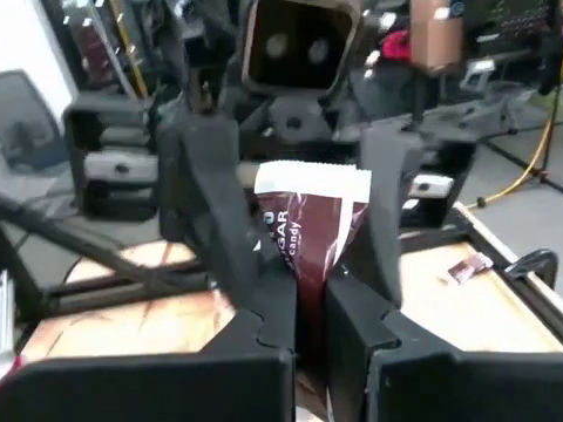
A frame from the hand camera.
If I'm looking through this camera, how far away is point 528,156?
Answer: 2.59 metres
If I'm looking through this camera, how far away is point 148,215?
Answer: 0.18 metres
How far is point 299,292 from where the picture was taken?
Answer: 0.09 metres
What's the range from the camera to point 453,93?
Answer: 3.40 metres
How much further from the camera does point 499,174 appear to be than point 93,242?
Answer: 1.87 metres
